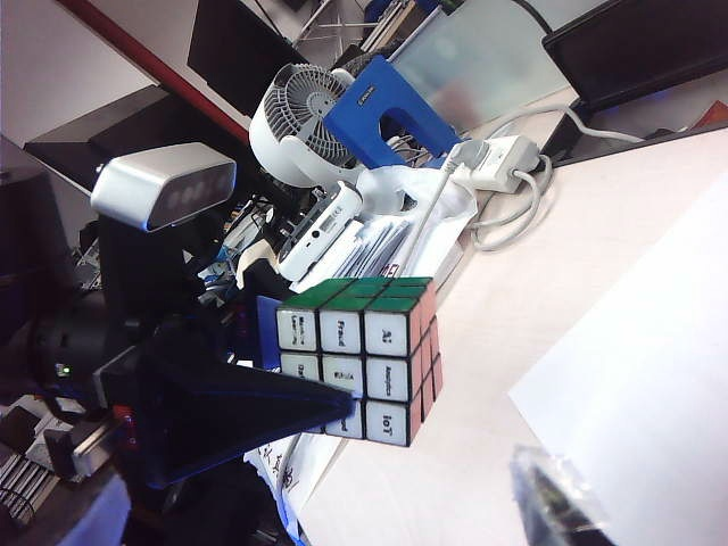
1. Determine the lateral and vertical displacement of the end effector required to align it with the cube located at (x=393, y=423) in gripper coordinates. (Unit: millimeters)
Shift 16 mm to the right and 79 mm down.
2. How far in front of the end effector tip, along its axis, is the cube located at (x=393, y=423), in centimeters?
Roughly 8.4 cm.
